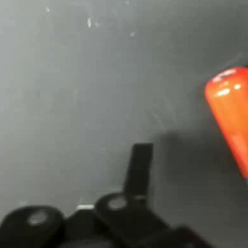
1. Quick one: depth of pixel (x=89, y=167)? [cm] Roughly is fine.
Roughly 18 centimeters
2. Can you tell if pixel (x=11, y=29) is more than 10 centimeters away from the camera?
Yes
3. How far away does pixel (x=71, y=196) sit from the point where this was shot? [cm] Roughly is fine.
Roughly 19 centimeters
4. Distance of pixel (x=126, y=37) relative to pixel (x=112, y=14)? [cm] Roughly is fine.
Roughly 1 centimeter
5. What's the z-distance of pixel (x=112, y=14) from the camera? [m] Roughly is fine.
Roughly 0.17 meters
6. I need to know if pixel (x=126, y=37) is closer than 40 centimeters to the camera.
Yes
